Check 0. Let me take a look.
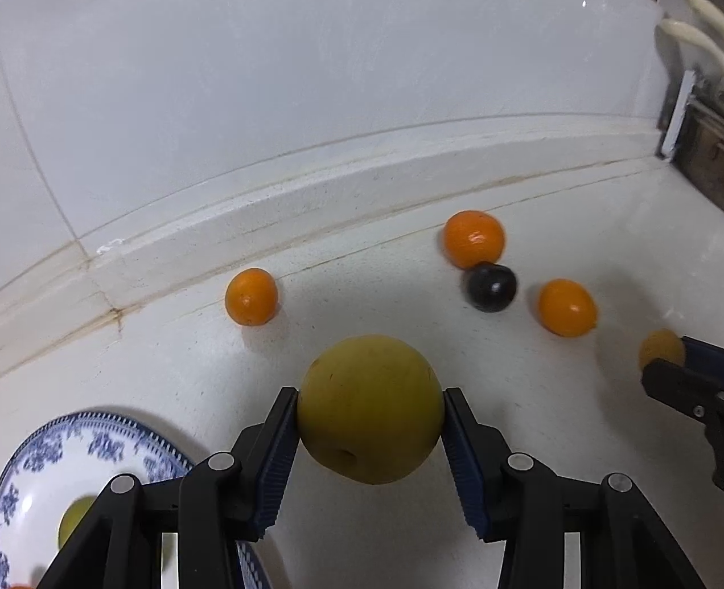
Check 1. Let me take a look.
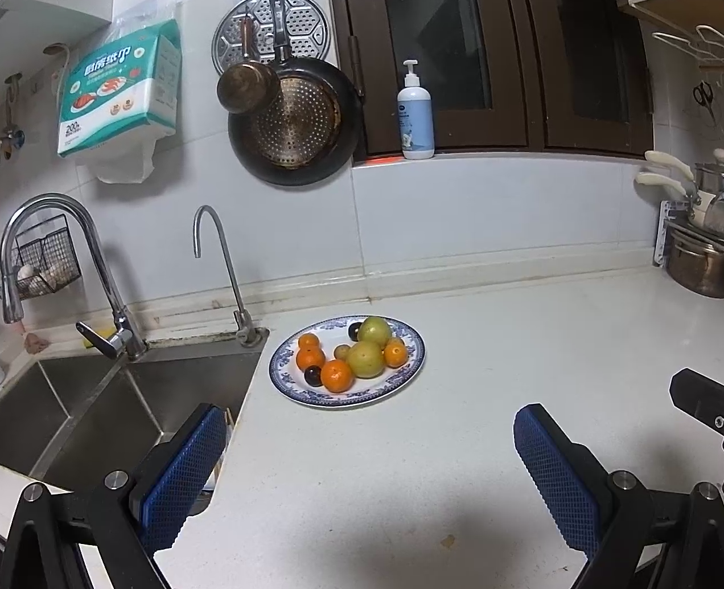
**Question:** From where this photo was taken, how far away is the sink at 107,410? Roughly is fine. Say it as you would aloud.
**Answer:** fifty-one centimetres

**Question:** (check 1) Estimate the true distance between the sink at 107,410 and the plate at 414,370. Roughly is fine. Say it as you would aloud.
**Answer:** fifty-seven centimetres

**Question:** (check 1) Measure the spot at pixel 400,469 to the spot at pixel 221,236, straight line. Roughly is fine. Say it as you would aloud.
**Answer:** forty-three centimetres

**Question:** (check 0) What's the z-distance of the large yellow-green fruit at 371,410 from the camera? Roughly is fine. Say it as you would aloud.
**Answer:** ten centimetres

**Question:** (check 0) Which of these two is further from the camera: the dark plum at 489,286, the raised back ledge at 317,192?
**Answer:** the raised back ledge

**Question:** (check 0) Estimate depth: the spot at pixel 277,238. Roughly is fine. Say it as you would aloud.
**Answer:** twenty-four centimetres

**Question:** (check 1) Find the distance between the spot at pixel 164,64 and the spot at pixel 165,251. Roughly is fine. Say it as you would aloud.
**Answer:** thirty-seven centimetres

